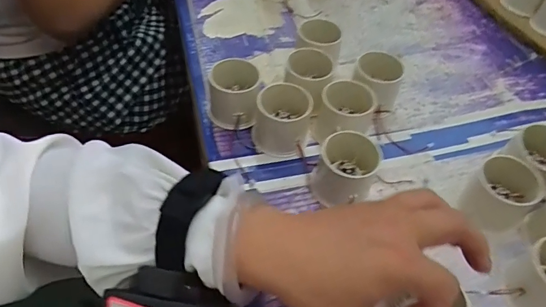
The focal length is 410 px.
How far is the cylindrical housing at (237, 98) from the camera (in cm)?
42.1
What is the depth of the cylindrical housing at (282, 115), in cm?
40.4
